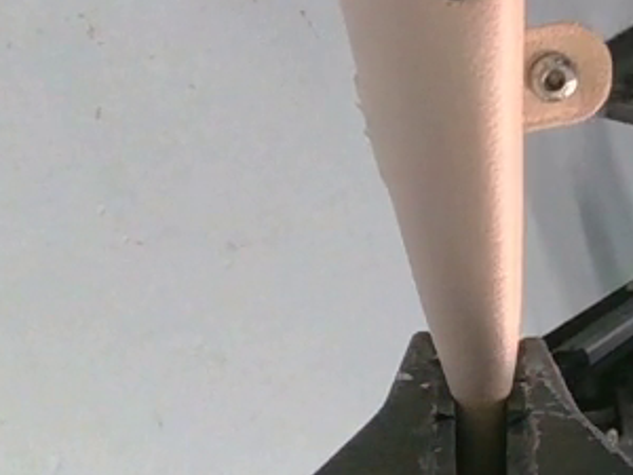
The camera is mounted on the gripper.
1. Do you think the spot at 598,201 or the spot at 169,197 is closer to the camera?
spot at 169,197
2. When you look at this picture and think about how far things are from the camera, which would you say is nearer, the spot at 568,315 or the spot at 79,220?
spot at 79,220
3. If I'm looking through this camera, how far away is the spot at 205,338 in centimeters? Roughly is fine. Number only.
35
4. So which is further, the spot at 389,235 or the spot at 410,459?
spot at 389,235
5. Can you estimate how far the spot at 169,197 is from the spot at 205,338 in centimeters? Roughly is fine. Number only.
5
6. Between the spot at 410,459 and the spot at 79,220, what's the distance in centimeters? Roughly is fine. Number only.
25
